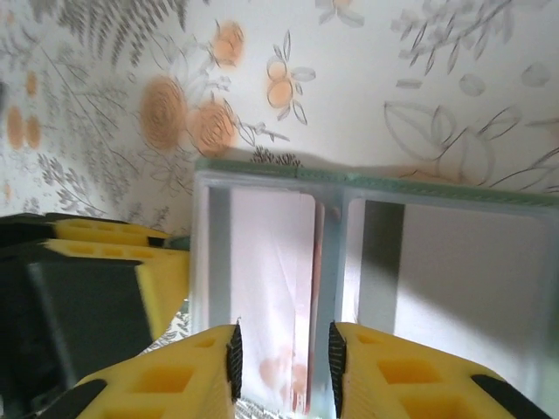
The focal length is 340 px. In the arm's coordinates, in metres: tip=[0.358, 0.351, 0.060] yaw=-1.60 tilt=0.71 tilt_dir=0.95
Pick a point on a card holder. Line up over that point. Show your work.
Card holder: at (447, 268)
Spot straight below the gripper: (345, 301)
Offset right in the image ≈ 0.033 m
Offset up in the image ≈ 0.015 m
Image right, in the arm's axes = (cos(yaw), sin(yaw)) = (cos(-1.60), sin(-1.60)) = (-0.029, -1.000)
Image up, in the arm's axes = (-sin(yaw), cos(yaw)) = (1.000, -0.029)
Move = offset right · image right + offset up · image up = 0.033 · (-0.029, -1.000) + 0.015 · (1.000, -0.029) = (0.014, -0.033) m
Target = tip + move = (0.358, 0.351) + (0.014, -0.033) = (0.372, 0.318) m
Length of the move = √(0.014² + (-0.033)²) = 0.036 m
Lined up before moving (within 0.02 m)? 0.036 ≥ 0.02, so no
